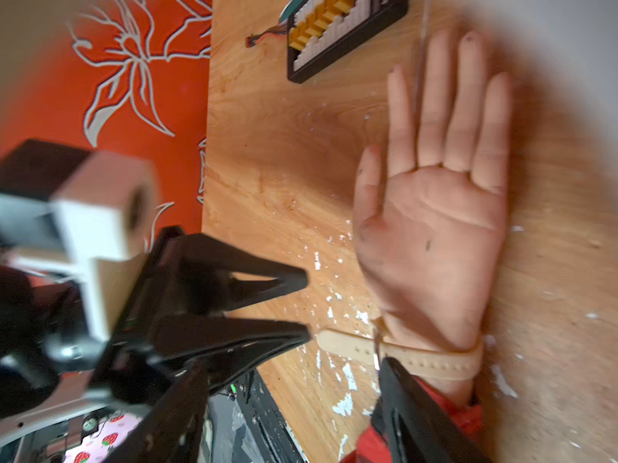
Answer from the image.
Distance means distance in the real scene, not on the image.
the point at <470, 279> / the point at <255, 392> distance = 42 cm
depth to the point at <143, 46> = 55 cm
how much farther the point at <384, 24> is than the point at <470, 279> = 6 cm
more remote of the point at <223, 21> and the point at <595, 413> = The point at <223, 21>
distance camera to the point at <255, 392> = 45 cm
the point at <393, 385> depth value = 9 cm
